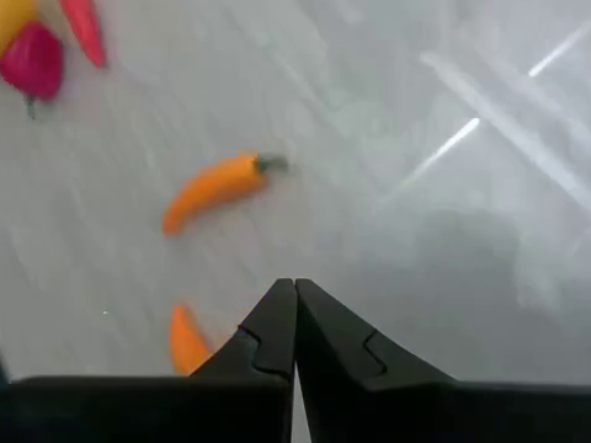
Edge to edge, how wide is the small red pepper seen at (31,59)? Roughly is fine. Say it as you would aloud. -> thirty-five millimetres
